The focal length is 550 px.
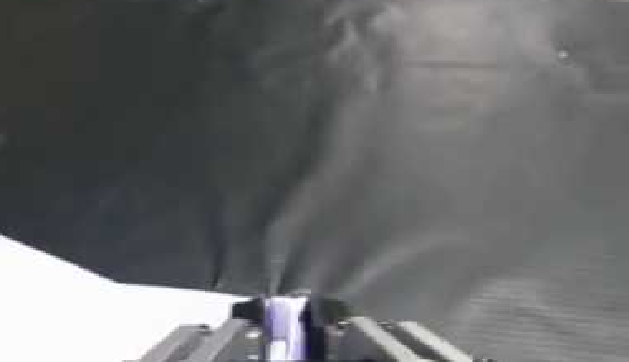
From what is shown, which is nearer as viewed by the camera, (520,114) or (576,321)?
(576,321)

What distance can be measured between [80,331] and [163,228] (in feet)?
0.204

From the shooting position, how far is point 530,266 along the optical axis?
0.248m

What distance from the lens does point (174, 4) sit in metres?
0.464

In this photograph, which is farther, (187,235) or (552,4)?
(552,4)

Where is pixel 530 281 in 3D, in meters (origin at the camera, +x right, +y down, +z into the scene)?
(0.091, 0.043, 0.242)

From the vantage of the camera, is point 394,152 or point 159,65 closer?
point 394,152

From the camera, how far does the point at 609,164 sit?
0.970ft

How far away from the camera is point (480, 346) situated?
0.220 meters

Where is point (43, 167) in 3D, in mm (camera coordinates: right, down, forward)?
(-161, -8, 310)

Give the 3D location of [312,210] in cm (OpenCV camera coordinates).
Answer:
(-0.2, 1.5, 27.8)

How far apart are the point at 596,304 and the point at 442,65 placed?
0.190 metres

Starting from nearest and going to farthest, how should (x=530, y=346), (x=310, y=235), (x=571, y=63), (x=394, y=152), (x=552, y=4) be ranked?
(x=530, y=346)
(x=310, y=235)
(x=394, y=152)
(x=571, y=63)
(x=552, y=4)

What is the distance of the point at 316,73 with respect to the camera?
372mm

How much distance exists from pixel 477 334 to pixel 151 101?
0.246m

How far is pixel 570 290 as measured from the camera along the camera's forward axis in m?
0.239

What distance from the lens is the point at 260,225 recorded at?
0.888 feet

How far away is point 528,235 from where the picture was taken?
0.261 metres

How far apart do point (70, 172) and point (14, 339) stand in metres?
0.102

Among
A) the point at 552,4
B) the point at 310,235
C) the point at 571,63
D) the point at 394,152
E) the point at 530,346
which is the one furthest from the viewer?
the point at 552,4

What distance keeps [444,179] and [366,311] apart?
9.3 cm

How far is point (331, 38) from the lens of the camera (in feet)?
1.329

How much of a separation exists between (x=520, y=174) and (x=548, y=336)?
95mm
